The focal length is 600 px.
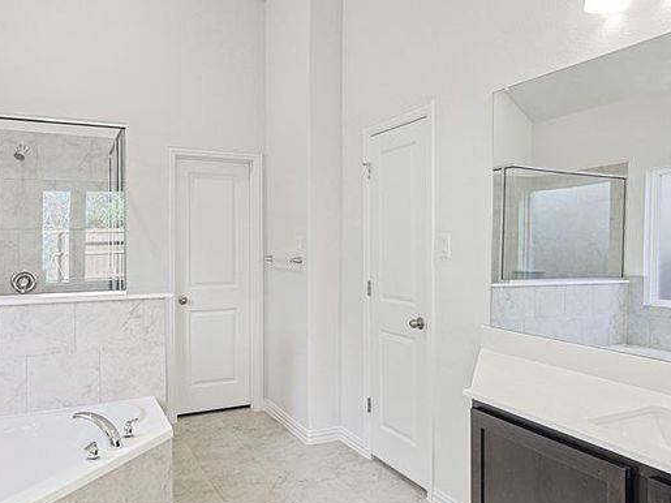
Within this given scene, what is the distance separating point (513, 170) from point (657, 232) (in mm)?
693

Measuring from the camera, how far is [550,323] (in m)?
2.28

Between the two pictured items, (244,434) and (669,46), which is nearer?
(669,46)

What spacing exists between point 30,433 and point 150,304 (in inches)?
32.3

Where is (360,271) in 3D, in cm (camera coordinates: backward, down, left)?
(-376, 12, -16)

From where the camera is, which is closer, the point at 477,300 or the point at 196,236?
the point at 477,300

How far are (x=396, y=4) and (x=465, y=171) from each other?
1208 mm

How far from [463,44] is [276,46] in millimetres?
2164

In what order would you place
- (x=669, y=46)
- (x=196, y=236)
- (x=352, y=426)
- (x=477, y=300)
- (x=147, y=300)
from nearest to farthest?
(x=669, y=46)
(x=477, y=300)
(x=147, y=300)
(x=352, y=426)
(x=196, y=236)

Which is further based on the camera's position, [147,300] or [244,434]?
[244,434]

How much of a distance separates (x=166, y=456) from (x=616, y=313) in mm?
1960

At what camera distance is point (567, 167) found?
2.23m

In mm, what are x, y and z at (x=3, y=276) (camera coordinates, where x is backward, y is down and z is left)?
(-3218, 133, 1755)

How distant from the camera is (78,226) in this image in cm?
336

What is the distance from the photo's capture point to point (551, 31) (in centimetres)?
225

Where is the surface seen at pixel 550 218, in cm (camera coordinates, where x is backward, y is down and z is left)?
(-232, -13, -84)

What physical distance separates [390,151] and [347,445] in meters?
1.93

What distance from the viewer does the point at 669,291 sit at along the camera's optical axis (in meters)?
1.86

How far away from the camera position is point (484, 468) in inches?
75.4

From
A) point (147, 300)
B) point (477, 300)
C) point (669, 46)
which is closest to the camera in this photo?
point (669, 46)

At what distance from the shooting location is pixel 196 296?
4632 mm

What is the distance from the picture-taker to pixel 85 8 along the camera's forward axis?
427 centimetres

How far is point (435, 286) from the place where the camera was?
297 centimetres
